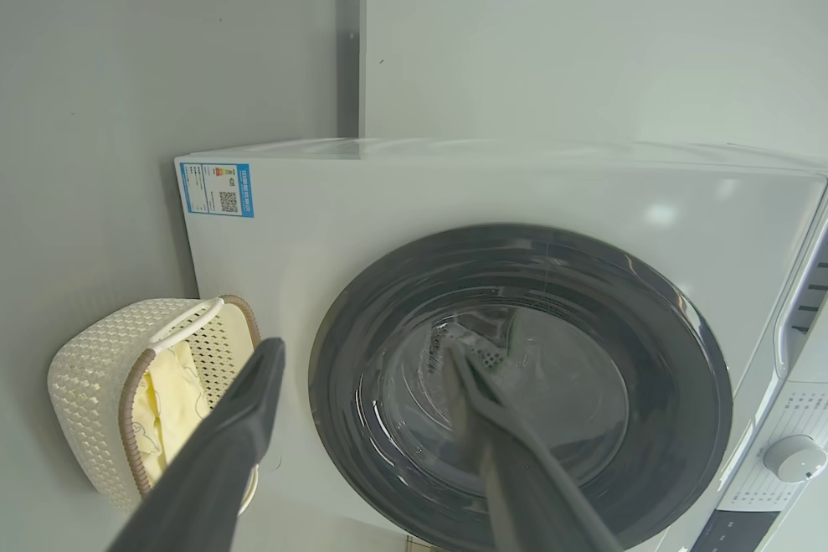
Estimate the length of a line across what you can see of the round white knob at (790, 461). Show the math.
Real span ≈ 5.2 cm
Endpoints: (776, 476), (812, 440)
Span in the image = √((812 − 776)² + (476 − 440)²) = 51 px
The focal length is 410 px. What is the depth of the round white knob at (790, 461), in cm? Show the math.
Distance = focal length × real span / span in the image = 410 × 5.2 / 51 = 41.8 cm
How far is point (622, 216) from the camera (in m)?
0.386
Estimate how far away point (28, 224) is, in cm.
40.6
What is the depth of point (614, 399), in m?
0.460
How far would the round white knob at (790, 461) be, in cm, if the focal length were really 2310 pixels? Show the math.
Distance = focal length × real span / span in the image = 2310 × 5.2 / 51 = 235.5 cm
